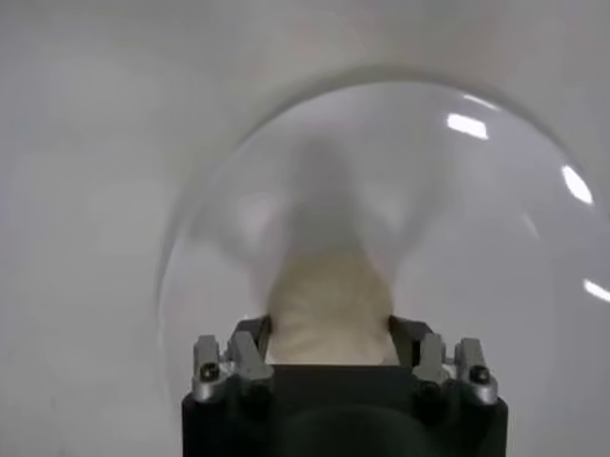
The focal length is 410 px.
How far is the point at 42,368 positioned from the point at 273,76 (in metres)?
0.247

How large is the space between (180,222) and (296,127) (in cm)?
10.0

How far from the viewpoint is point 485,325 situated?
0.921 ft

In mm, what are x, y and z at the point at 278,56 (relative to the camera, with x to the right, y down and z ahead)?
(-18, -119, 283)

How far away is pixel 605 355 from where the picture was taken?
27.4 centimetres

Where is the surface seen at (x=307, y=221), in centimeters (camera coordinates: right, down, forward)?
(0.2, -0.5, 27.3)

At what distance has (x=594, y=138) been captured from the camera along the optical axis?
0.297 metres

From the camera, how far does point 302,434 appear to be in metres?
0.122

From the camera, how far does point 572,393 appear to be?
0.273m

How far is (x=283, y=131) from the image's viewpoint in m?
0.251

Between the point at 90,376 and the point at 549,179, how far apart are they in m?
0.330

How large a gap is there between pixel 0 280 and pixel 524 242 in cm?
35.2

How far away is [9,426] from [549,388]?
360 mm

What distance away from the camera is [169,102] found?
27.7 centimetres

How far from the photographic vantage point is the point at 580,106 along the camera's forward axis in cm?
29.7

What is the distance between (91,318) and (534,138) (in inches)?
12.46

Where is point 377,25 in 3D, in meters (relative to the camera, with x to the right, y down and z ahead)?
(0.051, -0.144, 0.288)

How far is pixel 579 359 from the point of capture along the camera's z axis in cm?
27.4
